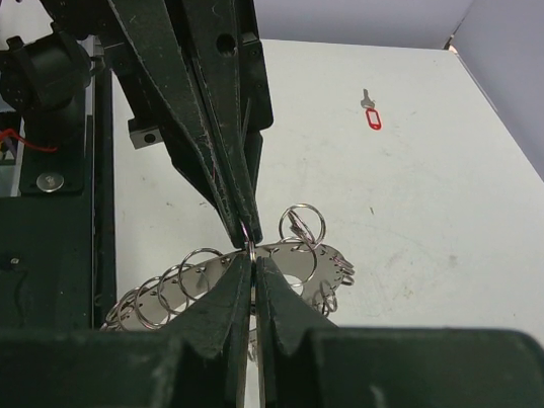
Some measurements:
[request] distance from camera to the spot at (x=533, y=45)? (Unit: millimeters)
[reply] 721 mm
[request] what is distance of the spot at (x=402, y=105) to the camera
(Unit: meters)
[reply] 0.728 m
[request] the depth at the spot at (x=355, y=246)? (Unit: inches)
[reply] 20.8 in
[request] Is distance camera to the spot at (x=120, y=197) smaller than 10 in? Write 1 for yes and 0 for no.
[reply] 0
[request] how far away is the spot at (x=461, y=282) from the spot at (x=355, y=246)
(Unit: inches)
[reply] 6.0 in
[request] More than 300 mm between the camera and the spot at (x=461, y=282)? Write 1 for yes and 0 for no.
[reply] 1
